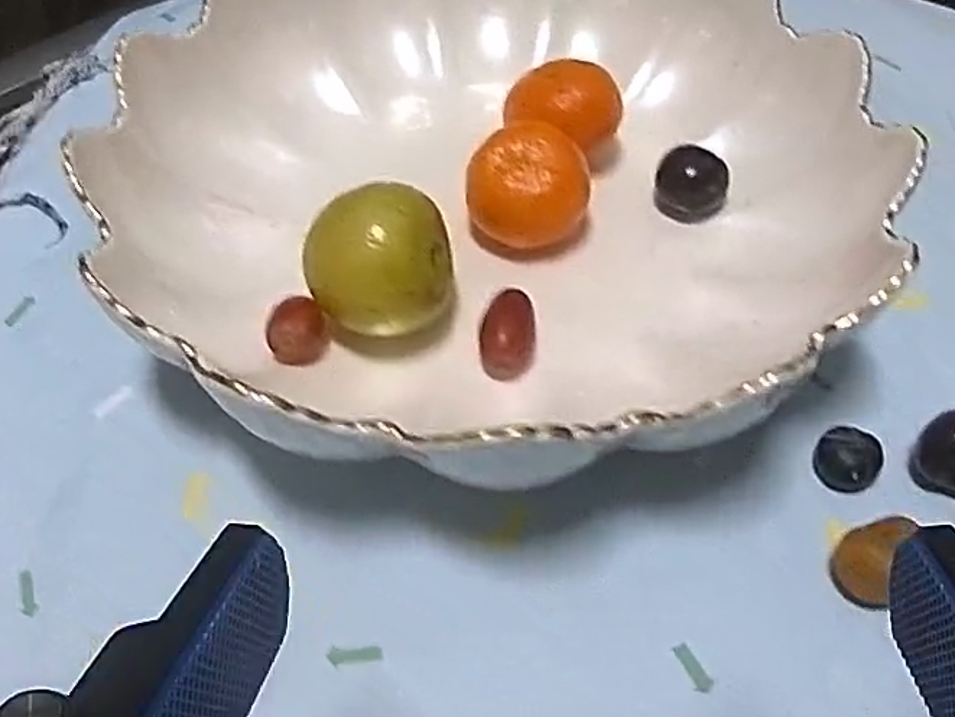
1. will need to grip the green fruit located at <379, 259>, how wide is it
0.046 meters
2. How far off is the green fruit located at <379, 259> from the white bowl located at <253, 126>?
0.118 meters
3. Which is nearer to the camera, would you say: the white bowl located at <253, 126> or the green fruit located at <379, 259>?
The green fruit
